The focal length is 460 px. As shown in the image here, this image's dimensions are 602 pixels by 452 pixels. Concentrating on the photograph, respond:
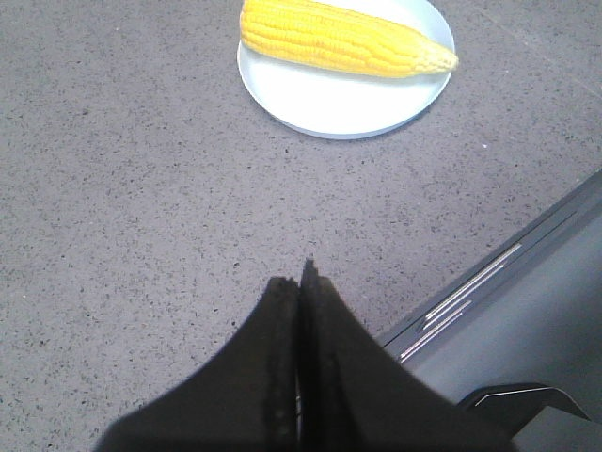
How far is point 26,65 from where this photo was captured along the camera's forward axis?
1.436 ft

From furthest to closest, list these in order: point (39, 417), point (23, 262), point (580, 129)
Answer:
point (580, 129), point (23, 262), point (39, 417)

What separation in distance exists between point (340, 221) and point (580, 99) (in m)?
0.224

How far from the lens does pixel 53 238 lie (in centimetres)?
34.6

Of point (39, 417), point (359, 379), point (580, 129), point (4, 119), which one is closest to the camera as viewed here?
point (359, 379)

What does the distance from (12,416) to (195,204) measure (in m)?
0.177

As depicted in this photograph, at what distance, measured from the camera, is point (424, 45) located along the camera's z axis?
1.181 ft

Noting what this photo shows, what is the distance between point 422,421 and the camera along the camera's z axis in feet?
0.202

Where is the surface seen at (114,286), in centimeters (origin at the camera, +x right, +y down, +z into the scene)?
(-13.1, 5.7, 32.5)

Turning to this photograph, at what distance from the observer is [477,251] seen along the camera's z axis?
0.321 metres

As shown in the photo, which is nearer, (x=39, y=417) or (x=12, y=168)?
(x=39, y=417)

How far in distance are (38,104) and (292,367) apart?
1.381 feet

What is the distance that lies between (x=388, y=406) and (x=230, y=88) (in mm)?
374

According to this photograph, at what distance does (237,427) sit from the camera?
2.26 inches

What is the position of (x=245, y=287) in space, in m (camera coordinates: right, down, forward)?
(-0.039, 0.057, 0.319)

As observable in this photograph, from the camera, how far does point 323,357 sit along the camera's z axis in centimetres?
8.3

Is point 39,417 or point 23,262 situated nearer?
point 39,417

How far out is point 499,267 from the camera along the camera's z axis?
32.5 cm

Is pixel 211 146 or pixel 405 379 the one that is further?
pixel 211 146

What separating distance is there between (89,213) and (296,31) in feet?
0.706

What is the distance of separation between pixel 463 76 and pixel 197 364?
31.1cm

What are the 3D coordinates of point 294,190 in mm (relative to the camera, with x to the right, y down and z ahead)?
(-5, -11, 353)

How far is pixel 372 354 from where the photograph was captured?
0.269 ft
